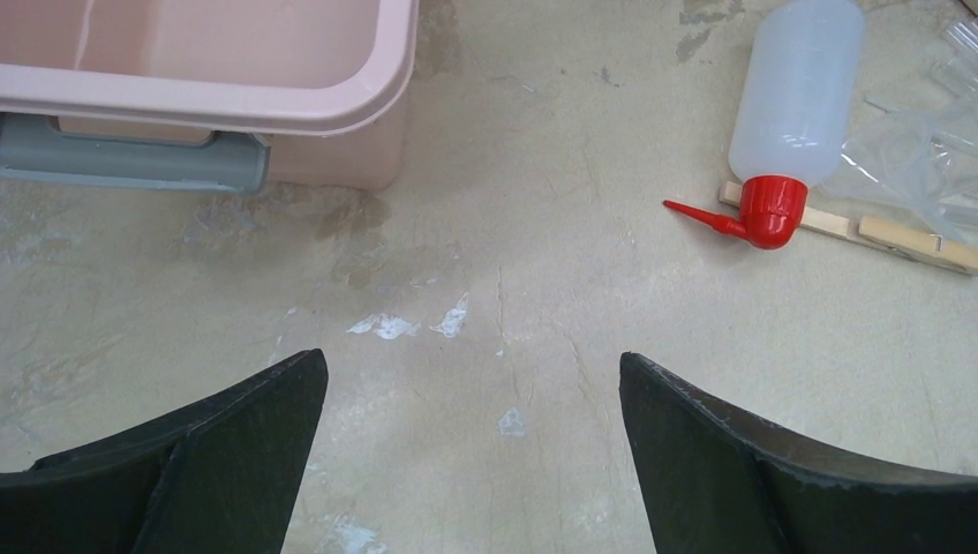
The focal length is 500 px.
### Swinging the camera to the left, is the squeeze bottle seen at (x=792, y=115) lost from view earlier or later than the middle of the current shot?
earlier

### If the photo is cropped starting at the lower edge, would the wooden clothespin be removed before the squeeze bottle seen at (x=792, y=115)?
yes

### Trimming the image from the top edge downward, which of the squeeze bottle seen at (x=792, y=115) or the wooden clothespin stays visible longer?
the wooden clothespin

